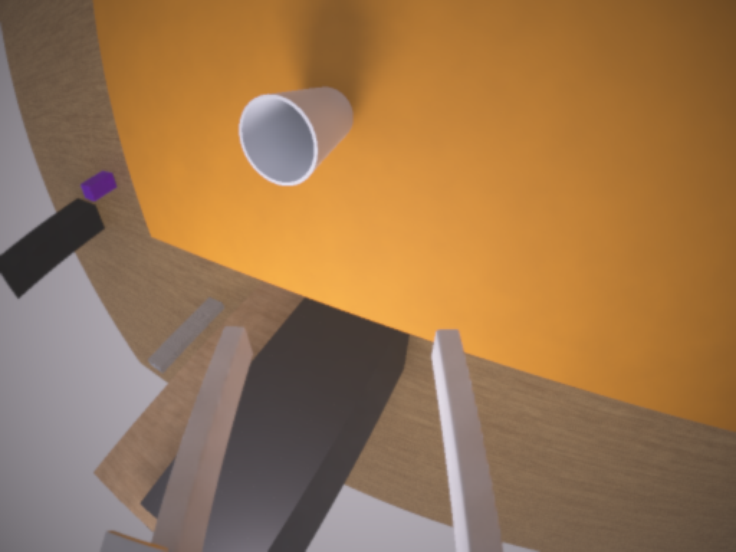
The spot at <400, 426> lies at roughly 2.406 metres from the camera.
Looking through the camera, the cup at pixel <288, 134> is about 0.337 metres away.
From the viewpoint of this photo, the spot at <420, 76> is 0.282 metres away.
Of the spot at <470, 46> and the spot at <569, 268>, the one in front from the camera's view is the spot at <470, 46>.
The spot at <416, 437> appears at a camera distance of 2.422 metres.
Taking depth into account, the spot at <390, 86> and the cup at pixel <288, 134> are 0.109 metres apart.
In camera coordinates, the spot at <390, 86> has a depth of 0.299 metres.
